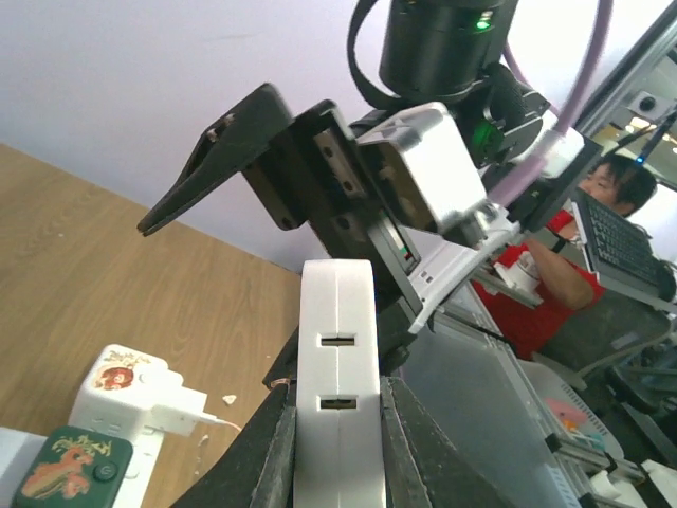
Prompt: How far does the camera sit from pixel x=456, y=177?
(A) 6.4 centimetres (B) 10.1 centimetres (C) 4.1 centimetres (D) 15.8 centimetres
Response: (D)

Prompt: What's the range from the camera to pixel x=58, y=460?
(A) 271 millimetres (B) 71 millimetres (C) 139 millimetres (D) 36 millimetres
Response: (A)

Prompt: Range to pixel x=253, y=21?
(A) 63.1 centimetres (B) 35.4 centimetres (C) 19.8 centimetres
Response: (A)

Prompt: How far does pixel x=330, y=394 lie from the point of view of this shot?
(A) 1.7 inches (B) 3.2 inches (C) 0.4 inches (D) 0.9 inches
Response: (B)

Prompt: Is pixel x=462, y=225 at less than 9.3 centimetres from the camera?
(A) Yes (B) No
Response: (B)

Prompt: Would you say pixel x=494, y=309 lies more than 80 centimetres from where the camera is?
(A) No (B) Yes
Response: (B)

